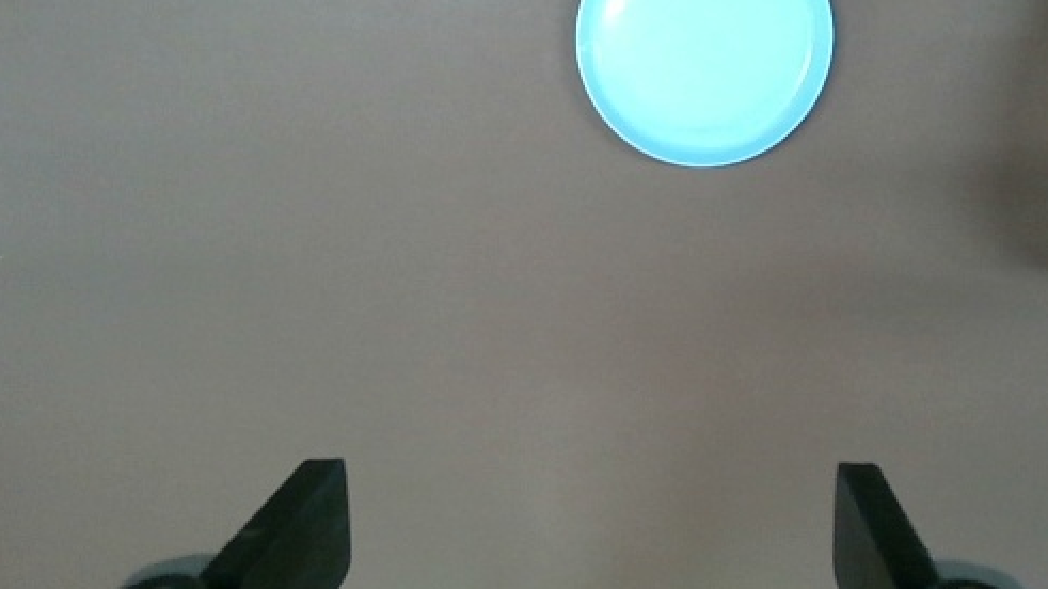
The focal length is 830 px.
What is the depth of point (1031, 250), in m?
0.63
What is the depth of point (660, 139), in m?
0.62
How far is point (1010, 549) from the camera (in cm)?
67.4
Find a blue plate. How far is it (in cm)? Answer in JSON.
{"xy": [705, 37], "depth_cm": 61.1}
